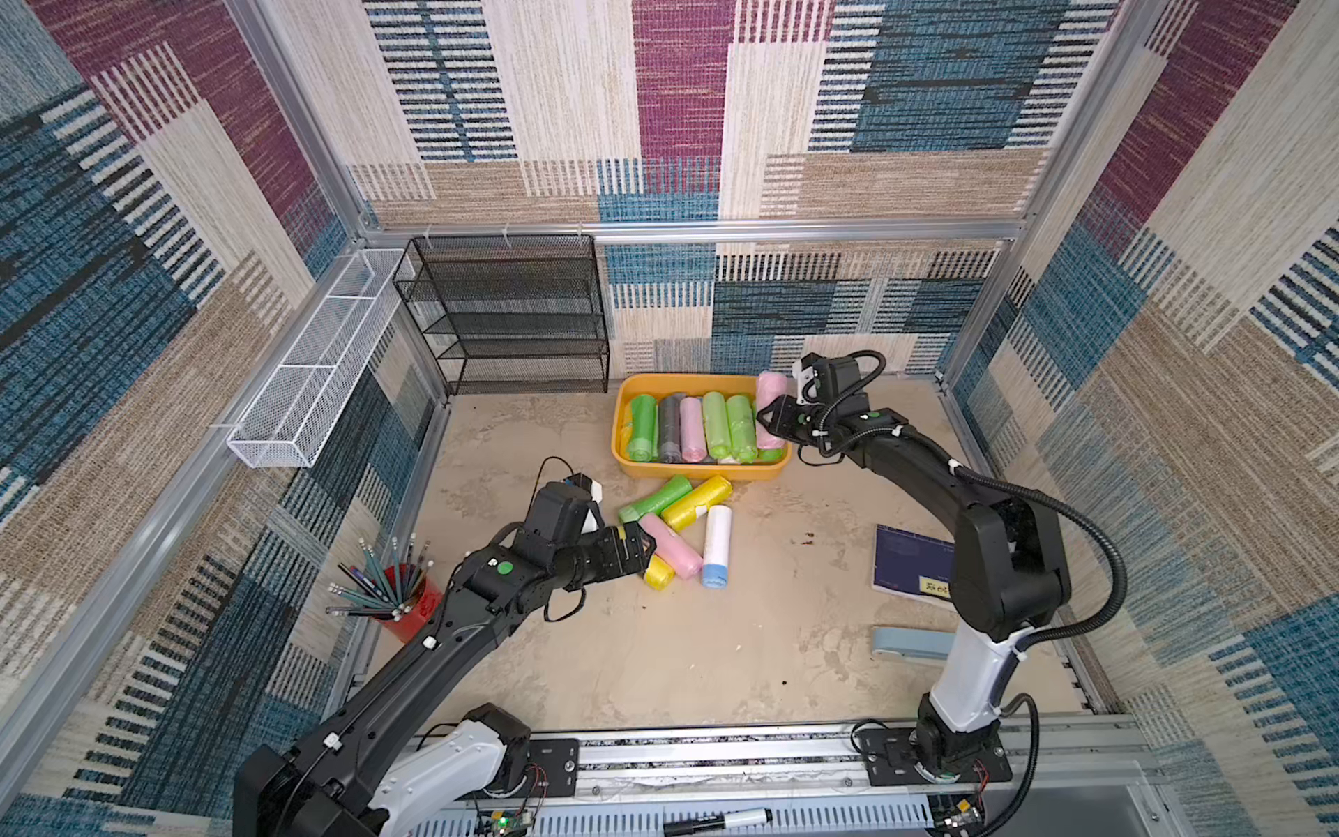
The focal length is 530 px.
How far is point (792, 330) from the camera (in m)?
1.174
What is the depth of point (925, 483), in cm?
59.5
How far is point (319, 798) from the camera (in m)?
0.386
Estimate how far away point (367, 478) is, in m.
0.970
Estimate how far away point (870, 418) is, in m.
0.700
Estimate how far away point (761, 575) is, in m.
0.921
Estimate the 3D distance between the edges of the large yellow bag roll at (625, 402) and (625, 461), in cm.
14.5
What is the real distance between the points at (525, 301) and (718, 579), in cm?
67.9
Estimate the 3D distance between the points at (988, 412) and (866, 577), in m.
0.489
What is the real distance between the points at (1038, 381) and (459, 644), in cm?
102.7
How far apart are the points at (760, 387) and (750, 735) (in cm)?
55.8
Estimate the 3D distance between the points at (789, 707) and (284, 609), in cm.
75.8
